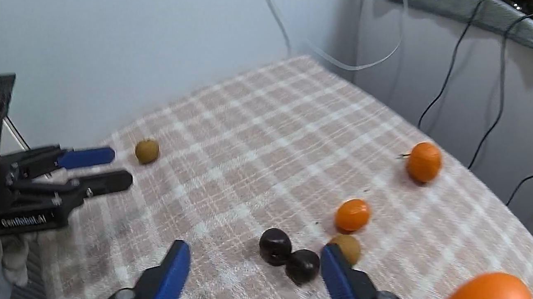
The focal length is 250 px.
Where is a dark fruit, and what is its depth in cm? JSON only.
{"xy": [274, 242], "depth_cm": 17.3}
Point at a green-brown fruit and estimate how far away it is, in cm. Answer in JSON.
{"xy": [349, 245], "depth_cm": 16.3}
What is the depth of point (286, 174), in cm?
23.5
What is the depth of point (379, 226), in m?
0.190
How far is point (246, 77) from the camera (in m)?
0.357
